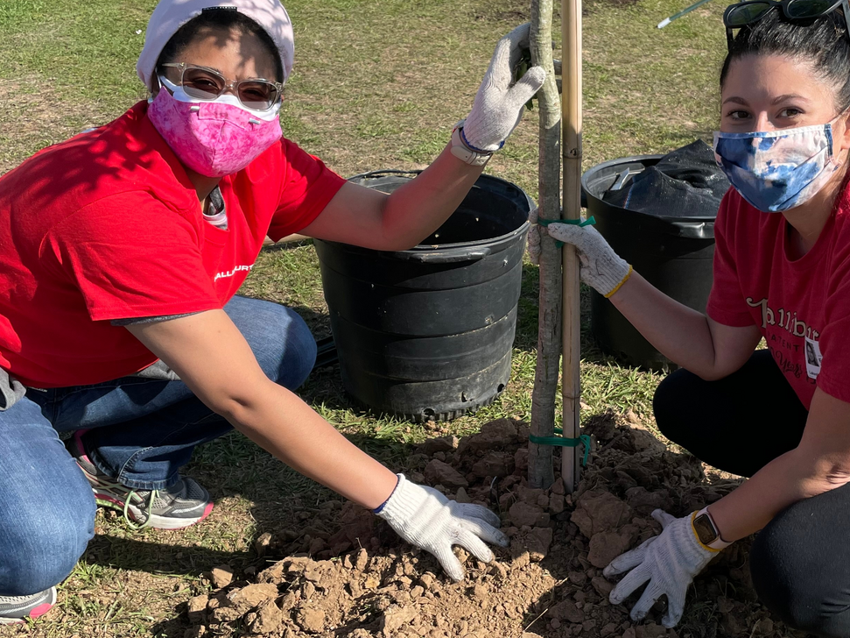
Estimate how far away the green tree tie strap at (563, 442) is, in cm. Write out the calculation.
Edge pixels: (529, 435), (588, 464)
True size ~ 16.4 cm
Apparent size = sqrt((588 - 529)**2 + (464 - 435)**2) = 66 px
Focal length ~ 1010 px
Distance from the camera = focal length * true size / apparent size = 1010 * 16.4 / 66 = 251.0 cm
